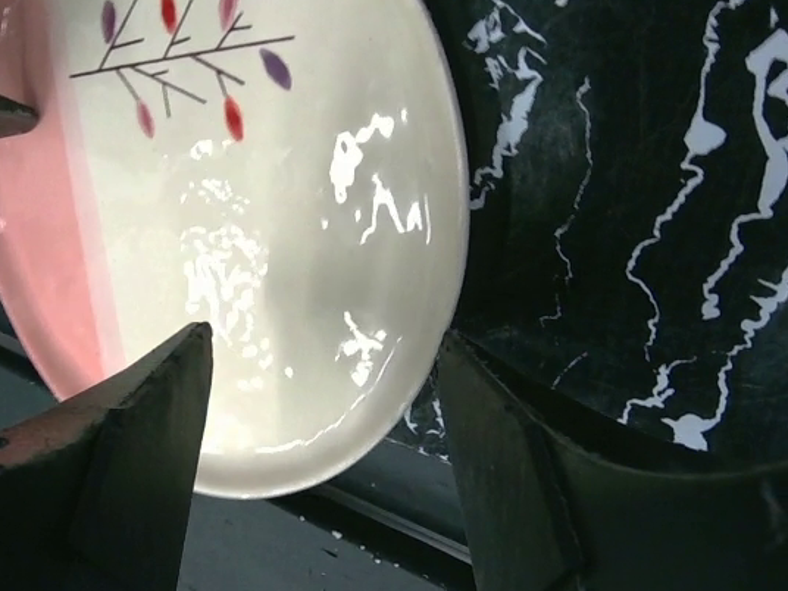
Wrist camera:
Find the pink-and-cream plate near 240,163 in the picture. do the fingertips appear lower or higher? lower
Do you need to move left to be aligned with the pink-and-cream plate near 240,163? yes
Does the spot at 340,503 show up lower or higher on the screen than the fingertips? lower
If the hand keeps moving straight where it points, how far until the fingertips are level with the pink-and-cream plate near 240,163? 56 mm
